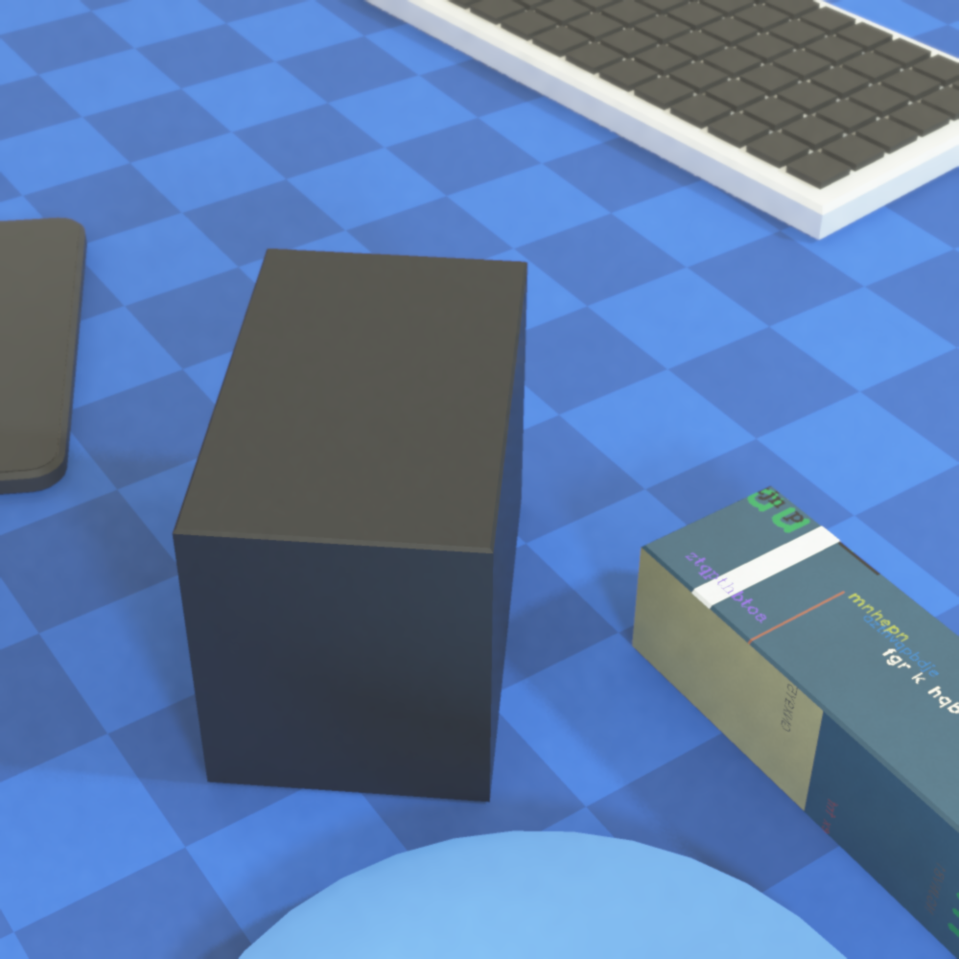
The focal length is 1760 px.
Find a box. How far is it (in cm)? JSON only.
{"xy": [359, 526], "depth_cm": 37.5}
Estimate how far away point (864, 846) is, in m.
0.403
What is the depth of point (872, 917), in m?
0.397
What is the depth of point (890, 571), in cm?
48.6
